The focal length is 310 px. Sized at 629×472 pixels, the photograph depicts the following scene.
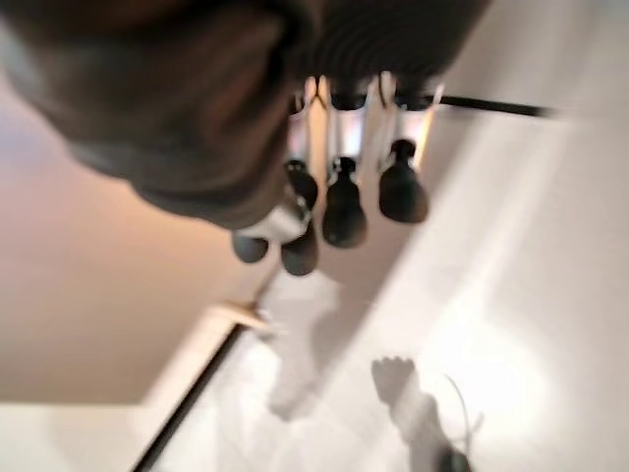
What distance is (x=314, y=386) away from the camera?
76.1 cm

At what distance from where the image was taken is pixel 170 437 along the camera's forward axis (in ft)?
2.920

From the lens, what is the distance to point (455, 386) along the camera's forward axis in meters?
0.625

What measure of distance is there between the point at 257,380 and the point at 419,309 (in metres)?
0.462

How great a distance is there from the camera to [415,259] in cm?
77.8

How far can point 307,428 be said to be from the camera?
2.392ft

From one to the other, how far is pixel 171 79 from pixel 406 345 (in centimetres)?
73.4

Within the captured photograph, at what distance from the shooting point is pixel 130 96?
6.3cm

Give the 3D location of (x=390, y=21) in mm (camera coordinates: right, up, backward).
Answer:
(36, 91, -124)

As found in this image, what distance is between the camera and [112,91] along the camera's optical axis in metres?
0.062

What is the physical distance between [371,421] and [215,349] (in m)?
0.457

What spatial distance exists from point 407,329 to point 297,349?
11.35 inches

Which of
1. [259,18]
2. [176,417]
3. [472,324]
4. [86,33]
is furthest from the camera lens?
[176,417]

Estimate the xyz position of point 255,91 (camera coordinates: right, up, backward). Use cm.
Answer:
(-1.1, 4.0, -7.8)

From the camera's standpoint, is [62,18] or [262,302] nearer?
[62,18]

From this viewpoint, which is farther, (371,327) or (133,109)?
(371,327)

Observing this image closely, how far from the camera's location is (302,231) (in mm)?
113

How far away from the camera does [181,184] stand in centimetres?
10.1

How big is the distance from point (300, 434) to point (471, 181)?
0.757 m

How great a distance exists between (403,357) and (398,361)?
0.014 metres

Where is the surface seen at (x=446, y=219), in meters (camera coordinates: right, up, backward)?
(0.372, 0.079, -0.788)

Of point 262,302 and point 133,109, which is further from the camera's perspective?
point 262,302

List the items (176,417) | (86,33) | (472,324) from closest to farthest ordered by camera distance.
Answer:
1. (86,33)
2. (472,324)
3. (176,417)
